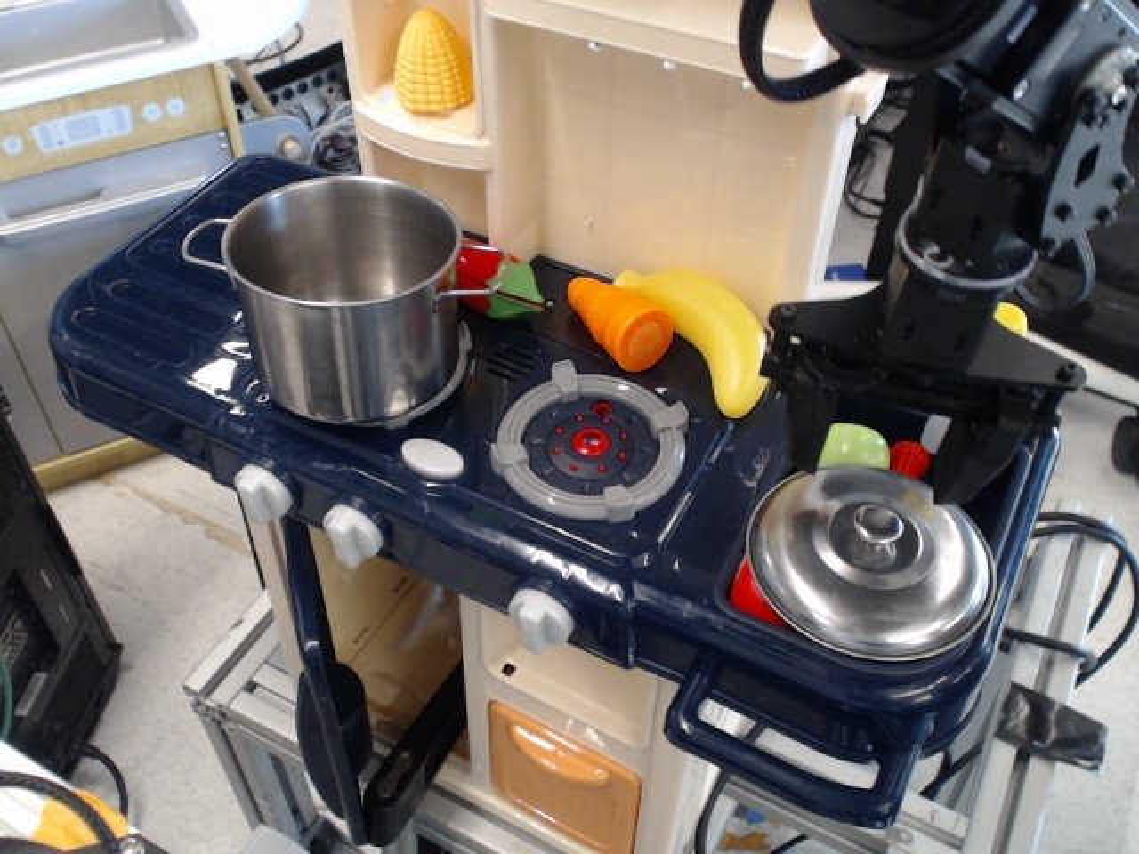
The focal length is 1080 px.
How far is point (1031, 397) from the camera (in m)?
0.360
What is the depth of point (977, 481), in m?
0.384
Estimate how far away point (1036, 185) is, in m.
0.291
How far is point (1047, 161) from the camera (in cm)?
29.4
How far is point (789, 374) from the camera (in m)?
0.369
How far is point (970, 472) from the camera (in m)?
0.381
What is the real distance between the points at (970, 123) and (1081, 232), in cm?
4.6
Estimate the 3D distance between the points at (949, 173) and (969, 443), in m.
0.118
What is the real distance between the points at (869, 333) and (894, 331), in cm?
1.7
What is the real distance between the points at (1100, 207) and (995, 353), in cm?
6.3
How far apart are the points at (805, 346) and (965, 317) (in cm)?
5.7
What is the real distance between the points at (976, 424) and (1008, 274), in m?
0.082
